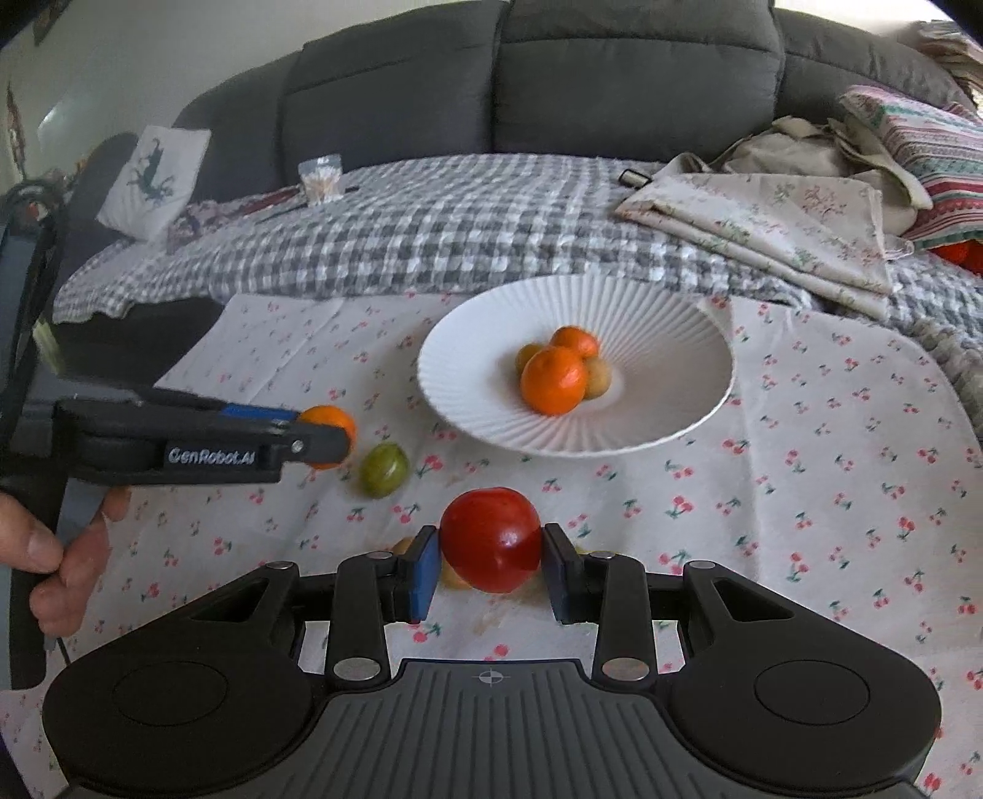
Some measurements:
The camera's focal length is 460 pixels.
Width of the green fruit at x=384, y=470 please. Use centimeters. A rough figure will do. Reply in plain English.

The width of the green fruit at x=384, y=470 is 4 centimeters.

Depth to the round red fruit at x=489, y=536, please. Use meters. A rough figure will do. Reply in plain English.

The camera sees the round red fruit at x=489, y=536 at a depth of 0.13 meters.

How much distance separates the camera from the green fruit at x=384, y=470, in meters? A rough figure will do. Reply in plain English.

The green fruit at x=384, y=470 sits 0.26 meters from the camera.

